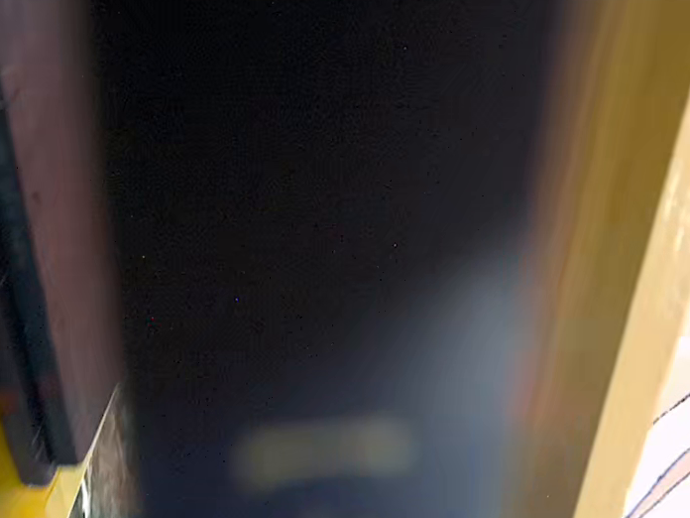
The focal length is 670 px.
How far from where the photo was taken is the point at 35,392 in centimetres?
17.7

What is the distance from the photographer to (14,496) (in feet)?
0.607

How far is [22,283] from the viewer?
158 mm

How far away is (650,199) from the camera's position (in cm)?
12.7

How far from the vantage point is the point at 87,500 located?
0.415m

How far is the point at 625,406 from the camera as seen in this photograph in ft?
0.483

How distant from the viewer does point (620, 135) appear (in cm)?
13.7
